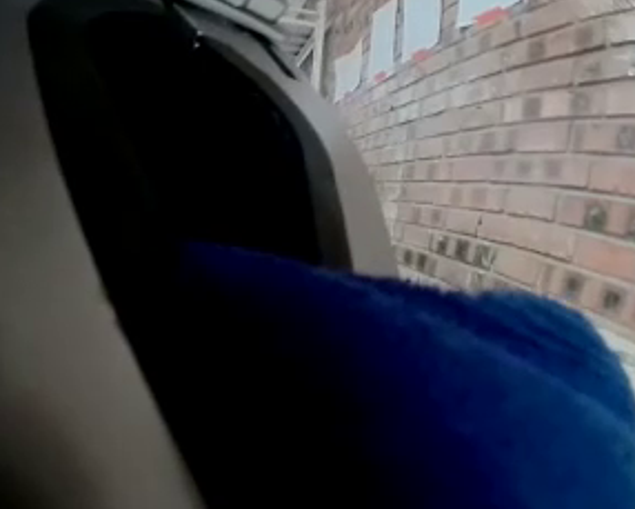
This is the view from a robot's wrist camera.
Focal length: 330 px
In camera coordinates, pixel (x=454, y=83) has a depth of 81.6cm.
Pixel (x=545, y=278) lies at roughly 54.1cm from the camera.
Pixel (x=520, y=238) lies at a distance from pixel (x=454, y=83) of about 44.9cm.
